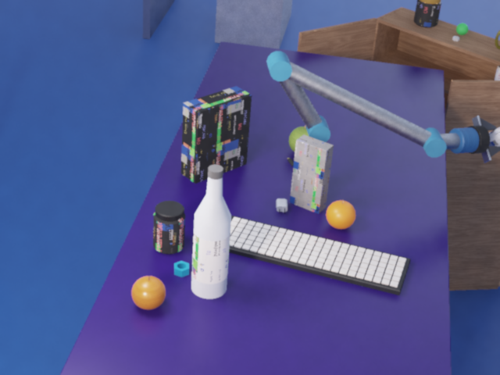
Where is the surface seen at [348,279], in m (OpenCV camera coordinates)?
(0.216, 0.202, 2.088)

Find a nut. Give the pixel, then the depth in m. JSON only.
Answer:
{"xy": [181, 269], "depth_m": 2.067}

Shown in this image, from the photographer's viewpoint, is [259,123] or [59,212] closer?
[259,123]

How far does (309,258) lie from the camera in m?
2.134

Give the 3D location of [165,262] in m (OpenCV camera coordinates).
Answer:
(-0.189, 0.166, 2.113)

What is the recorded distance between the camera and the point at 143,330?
191.6 cm

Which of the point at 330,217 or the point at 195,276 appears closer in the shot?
the point at 195,276

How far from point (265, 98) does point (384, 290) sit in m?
0.935

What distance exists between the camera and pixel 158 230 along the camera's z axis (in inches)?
82.84

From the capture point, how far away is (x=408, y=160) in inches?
101.30

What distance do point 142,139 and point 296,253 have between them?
6.771ft

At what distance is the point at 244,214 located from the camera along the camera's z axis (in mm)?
2296

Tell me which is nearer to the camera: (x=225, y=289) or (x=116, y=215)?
(x=225, y=289)

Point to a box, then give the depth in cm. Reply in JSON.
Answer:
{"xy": [311, 173], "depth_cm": 227.8}

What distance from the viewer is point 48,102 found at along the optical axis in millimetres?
4323

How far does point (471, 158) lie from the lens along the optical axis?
3044mm

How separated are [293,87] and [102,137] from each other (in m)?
1.981

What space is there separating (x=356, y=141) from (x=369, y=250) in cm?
54.1

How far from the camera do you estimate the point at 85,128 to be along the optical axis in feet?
13.596
